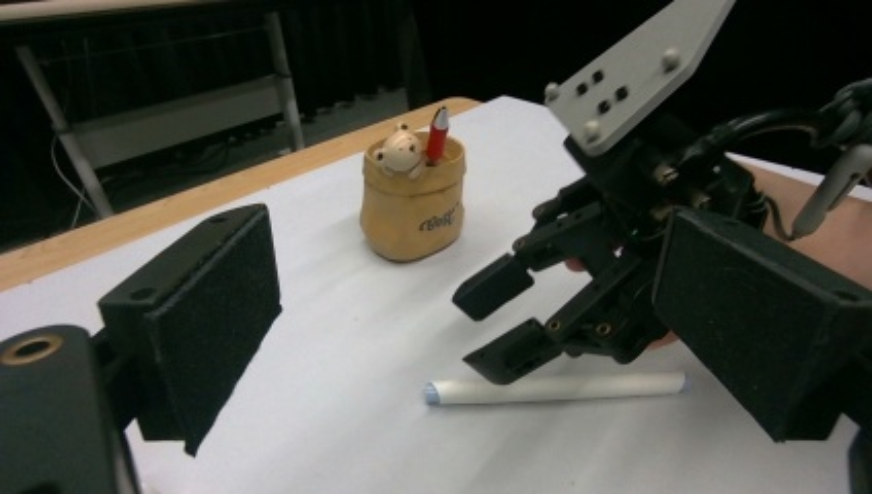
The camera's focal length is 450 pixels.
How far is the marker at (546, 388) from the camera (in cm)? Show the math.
Real size ~ 14.5 cm
Endpoints: (424, 394), (687, 383)
Apparent size = sqrt((687 - 424)**2 + (394 - 383)**2) = 263 px
Distance = focal length * real size / apparent size = 450 * 14.5 / 263 = 24.8 cm
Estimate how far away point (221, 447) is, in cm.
22.8
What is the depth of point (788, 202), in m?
0.170
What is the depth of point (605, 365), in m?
0.266
